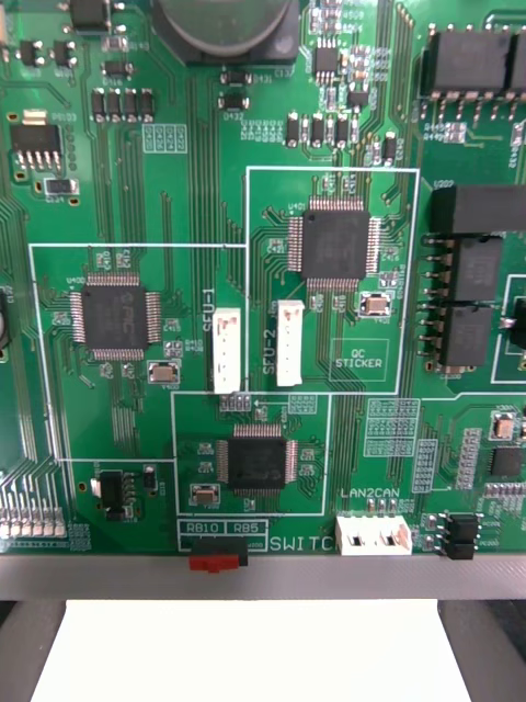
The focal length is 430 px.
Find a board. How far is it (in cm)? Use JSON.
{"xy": [161, 211], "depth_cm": 6.2}
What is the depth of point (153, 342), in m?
0.068
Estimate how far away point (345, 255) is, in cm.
6.4
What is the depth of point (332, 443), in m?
0.074
